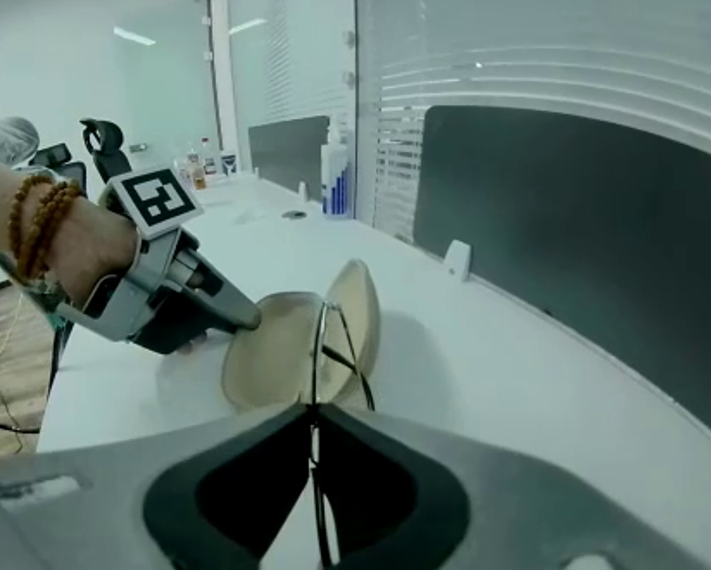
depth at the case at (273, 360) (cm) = 24.1
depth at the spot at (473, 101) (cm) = 34.2
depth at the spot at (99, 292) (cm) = 15.0
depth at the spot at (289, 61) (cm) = 68.4
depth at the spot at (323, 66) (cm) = 56.5
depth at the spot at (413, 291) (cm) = 38.7
